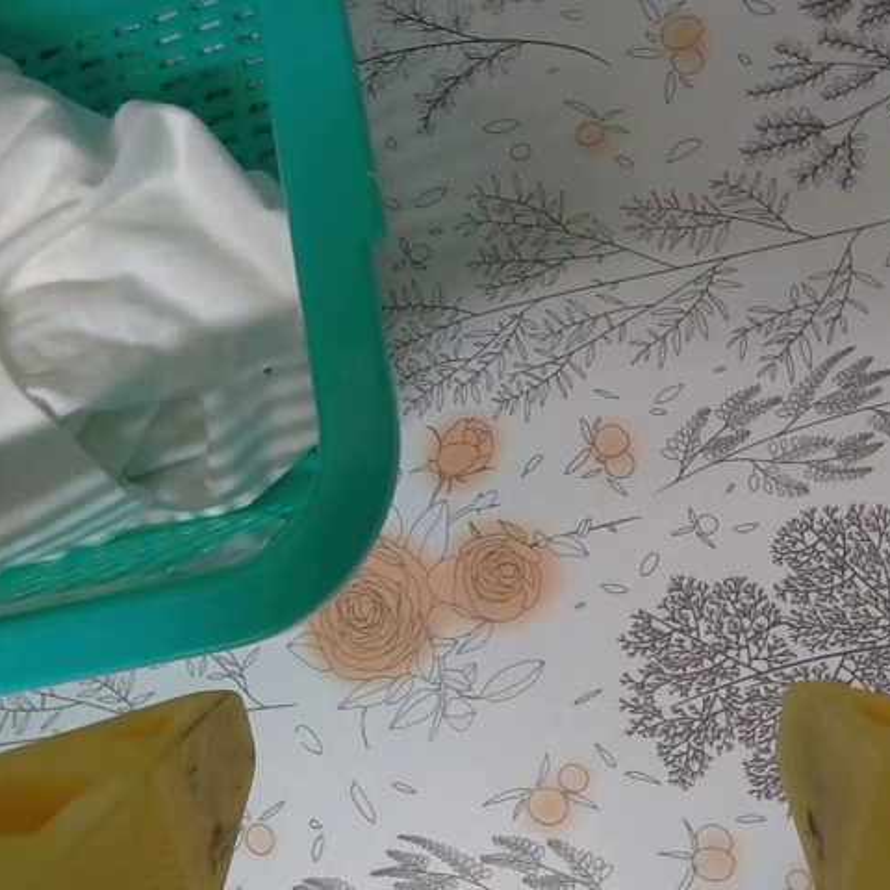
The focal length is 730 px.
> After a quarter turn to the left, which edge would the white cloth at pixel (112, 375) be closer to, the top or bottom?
bottom
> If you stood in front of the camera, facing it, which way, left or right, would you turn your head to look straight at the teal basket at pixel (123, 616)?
right
